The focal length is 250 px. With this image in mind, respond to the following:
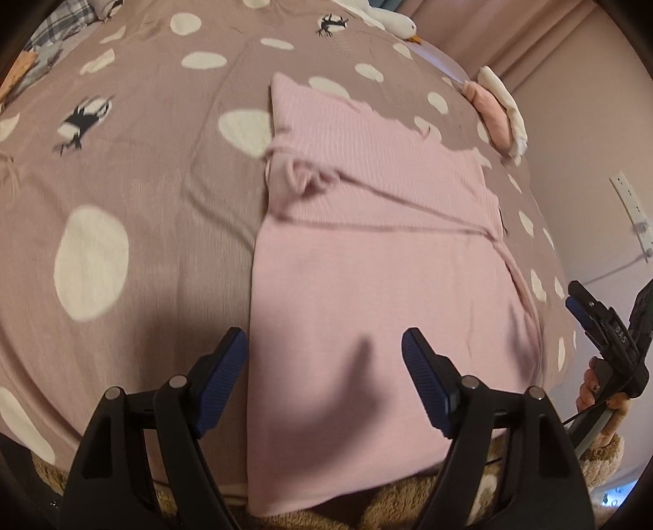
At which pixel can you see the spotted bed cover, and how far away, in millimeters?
(143, 183), 134 millimeters

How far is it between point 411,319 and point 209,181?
0.182 meters

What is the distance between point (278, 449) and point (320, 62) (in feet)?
1.732

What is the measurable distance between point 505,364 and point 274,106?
37.3cm

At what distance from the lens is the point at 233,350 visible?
0.316 ft

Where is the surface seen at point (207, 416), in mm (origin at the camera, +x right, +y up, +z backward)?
(-39, -49, -64)

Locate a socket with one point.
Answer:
[629,200]

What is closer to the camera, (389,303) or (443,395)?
(443,395)

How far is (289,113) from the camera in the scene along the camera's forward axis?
0.199 metres

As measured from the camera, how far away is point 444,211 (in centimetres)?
25.7

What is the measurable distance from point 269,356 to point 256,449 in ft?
0.180

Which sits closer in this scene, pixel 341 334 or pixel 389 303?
pixel 341 334

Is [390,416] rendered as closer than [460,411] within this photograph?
No

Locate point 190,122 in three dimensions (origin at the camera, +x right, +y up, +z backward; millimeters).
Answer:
(-125, 132, -175)

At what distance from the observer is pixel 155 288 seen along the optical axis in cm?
11.6

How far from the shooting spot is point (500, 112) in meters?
0.486

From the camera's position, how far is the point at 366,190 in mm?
220

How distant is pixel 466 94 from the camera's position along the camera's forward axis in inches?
20.13

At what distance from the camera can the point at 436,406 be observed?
7.1 cm
